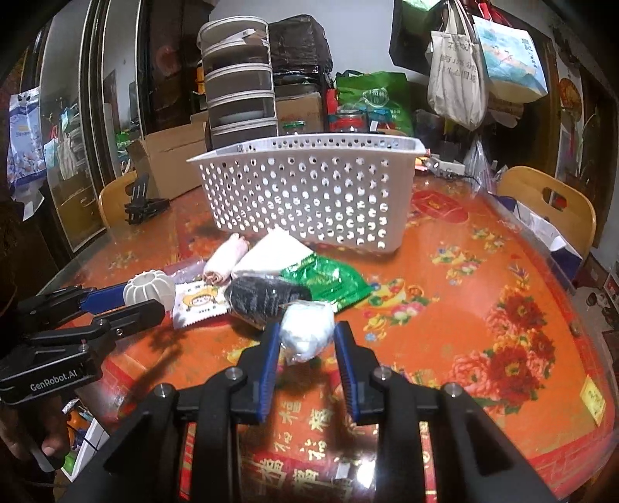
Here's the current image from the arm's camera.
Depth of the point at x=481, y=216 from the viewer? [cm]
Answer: The camera is separated from the point at x=481, y=216 by 35.0 cm.
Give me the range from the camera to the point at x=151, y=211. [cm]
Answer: The range from the camera to the point at x=151, y=211 is 45.8 cm.
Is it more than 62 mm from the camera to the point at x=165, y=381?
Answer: Yep
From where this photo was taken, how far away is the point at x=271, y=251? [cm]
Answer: The point at x=271, y=251 lies at roughly 24.3 cm from the camera.
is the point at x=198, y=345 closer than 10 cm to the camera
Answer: Nope
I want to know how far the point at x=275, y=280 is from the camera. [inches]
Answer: The point at x=275, y=280 has a depth from the camera of 7.1 in.
